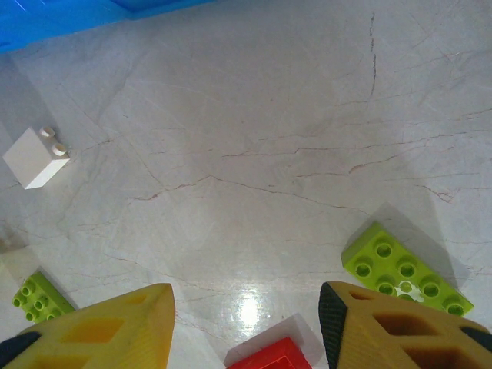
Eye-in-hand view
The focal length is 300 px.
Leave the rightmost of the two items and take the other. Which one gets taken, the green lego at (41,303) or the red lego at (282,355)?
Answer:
the green lego
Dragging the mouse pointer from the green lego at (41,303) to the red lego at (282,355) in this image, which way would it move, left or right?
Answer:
right
